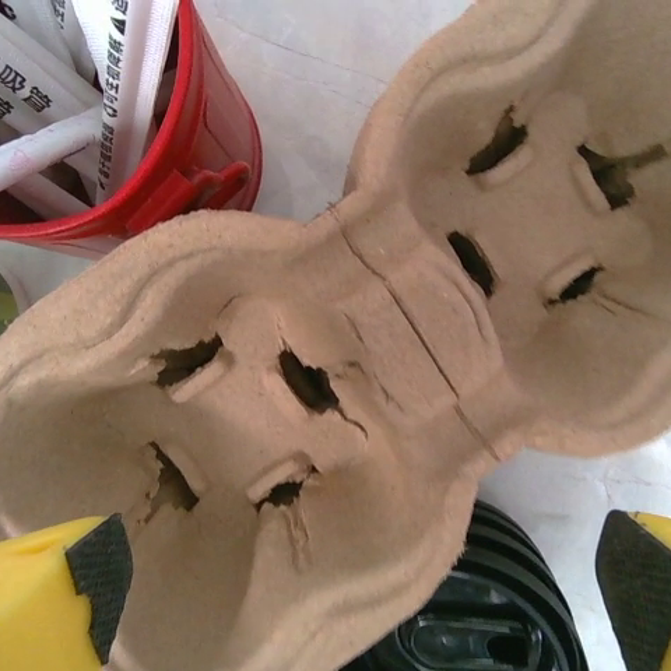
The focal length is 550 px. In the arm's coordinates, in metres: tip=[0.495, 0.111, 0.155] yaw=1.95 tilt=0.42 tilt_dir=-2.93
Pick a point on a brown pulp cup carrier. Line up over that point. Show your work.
Brown pulp cup carrier: pixel (375, 322)
Going straight down, the gripper lands at: (346, 451)
Error right in the image ≈ 0.006 m
Error up in the image ≈ 0.036 m
Image right, in the arm's axes = (cos(yaw), sin(yaw)) = (cos(1.95), sin(1.95)) = (-0.370, 0.929)
Image up, in the arm's axes = (-sin(yaw), cos(yaw)) = (-0.929, -0.370)
Move = error right · image right + error up · image up = 0.006 · (-0.370, 0.929) + 0.036 · (-0.929, -0.370) = (-0.036, -0.008) m
Target = tip + move = (0.495, 0.111) + (-0.036, -0.008) = (0.459, 0.103) m
Length of the move = √((-0.036)² + (-0.008)²) = 0.037 m
Already lined up (within 0.02 m)? 0.037 ≥ 0.02, so no
